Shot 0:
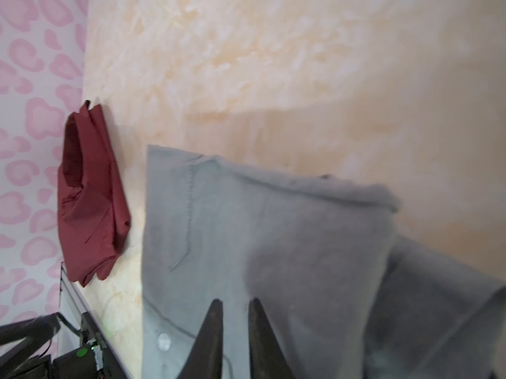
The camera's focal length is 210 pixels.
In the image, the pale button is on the left.
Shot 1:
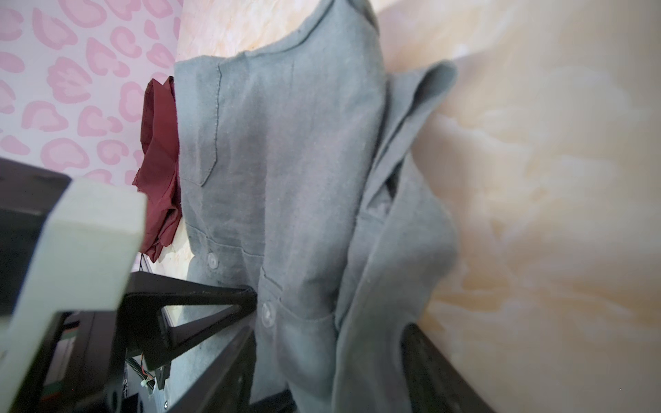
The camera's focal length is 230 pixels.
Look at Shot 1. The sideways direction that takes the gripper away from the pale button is right.
